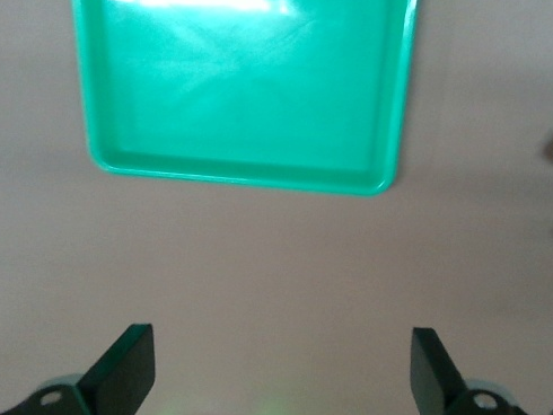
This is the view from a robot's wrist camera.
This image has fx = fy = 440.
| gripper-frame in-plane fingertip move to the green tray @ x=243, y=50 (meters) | left 0.061 and up 0.179 |
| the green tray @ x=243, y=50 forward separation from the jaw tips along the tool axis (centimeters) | 30.9 |
